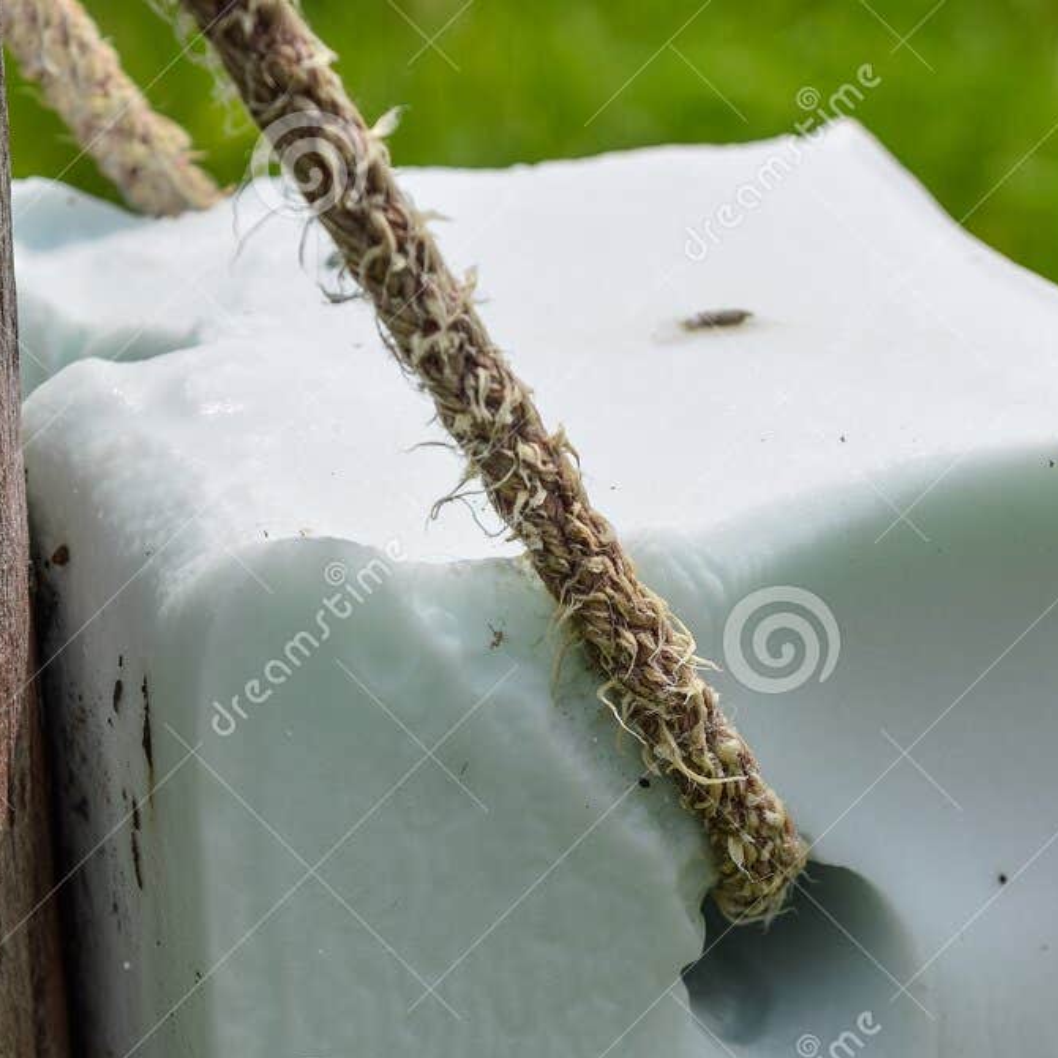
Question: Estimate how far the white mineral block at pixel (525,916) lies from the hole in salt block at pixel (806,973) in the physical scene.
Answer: ~6.4 cm

